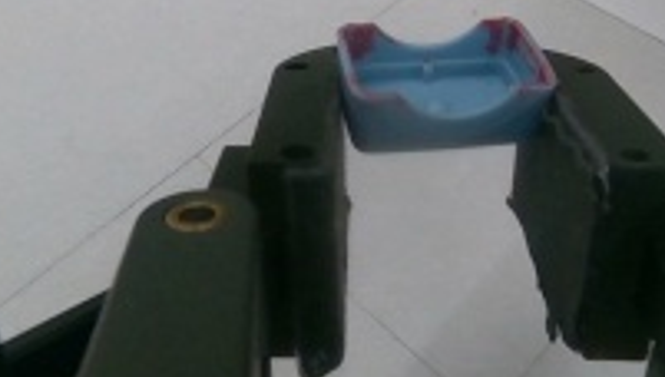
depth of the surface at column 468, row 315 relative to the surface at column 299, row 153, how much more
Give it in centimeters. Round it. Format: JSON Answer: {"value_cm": 7}
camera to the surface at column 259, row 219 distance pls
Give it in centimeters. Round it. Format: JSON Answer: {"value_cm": 8}
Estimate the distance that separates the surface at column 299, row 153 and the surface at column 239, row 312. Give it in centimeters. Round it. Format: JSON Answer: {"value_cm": 2}
